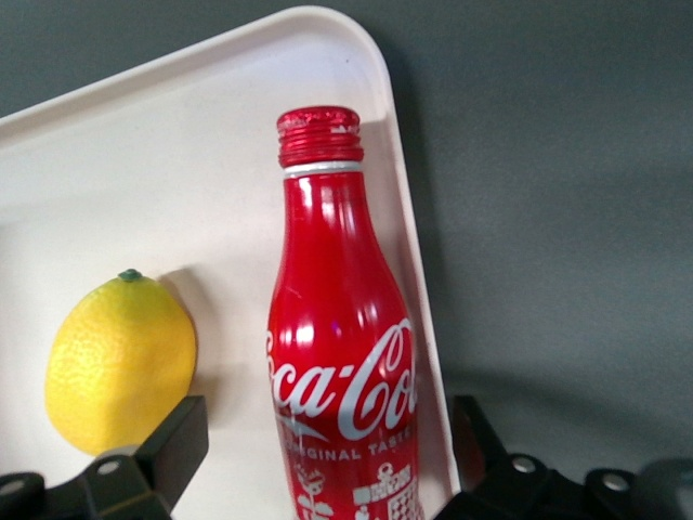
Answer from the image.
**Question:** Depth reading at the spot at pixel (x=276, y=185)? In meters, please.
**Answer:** Close to 0.176 m.

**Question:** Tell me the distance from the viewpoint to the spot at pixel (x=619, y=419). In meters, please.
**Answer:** Roughly 0.153 m from the viewpoint.

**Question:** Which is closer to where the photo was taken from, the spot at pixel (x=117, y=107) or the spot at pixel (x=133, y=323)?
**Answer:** That would be the spot at pixel (x=133, y=323).

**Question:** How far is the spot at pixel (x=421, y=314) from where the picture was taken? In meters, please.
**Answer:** Around 0.164 m.

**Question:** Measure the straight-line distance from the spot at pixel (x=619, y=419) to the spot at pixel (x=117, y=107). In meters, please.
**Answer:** I'd say 0.250 m.

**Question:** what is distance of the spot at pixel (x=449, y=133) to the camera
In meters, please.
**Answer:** Roughly 0.156 m from the viewpoint.

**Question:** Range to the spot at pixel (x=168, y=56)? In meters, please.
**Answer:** The camera is 0.176 m from the spot at pixel (x=168, y=56).

